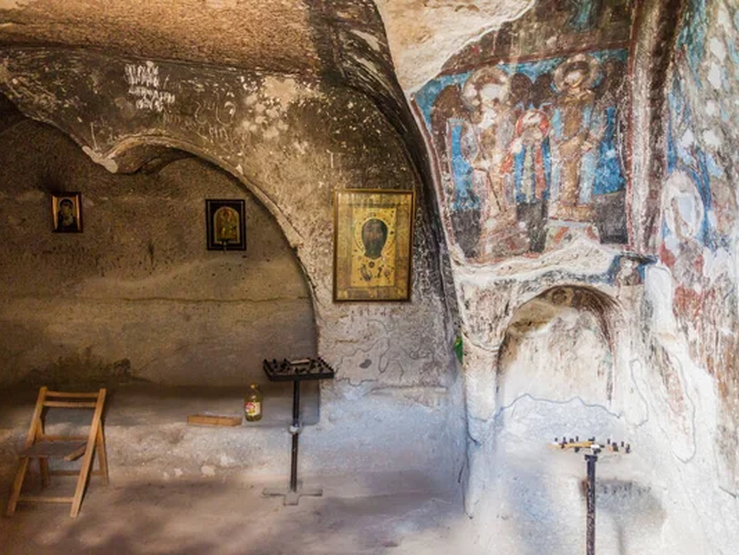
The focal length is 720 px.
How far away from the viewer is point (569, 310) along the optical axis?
4477 millimetres

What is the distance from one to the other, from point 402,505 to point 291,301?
210 cm

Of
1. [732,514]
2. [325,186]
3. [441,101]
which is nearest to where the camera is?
[732,514]

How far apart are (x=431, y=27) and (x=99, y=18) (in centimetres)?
181

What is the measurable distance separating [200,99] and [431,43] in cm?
183

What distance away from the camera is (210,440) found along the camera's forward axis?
502cm

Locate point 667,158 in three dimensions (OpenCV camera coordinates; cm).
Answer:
(151, -60, 359)

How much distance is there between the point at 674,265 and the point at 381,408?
234cm

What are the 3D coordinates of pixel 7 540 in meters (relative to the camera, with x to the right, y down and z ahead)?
(-2.15, 1.56, 4.30)

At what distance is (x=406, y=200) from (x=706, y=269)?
222cm

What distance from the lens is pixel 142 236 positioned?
6.03 m

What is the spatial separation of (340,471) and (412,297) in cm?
134

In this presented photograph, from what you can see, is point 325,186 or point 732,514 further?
point 325,186

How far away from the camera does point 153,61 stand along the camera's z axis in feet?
15.1

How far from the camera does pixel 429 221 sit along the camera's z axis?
5.06m

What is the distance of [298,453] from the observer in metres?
5.06

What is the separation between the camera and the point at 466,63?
3.62 meters

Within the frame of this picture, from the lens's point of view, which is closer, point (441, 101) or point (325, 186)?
point (441, 101)

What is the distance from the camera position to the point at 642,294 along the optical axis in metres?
4.01

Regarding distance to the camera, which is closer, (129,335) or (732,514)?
(732,514)

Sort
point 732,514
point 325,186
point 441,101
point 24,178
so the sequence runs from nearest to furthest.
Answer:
point 732,514 → point 441,101 → point 325,186 → point 24,178

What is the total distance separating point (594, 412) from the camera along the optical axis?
14.5ft

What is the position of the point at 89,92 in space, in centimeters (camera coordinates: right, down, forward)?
(-182, -120, 469)
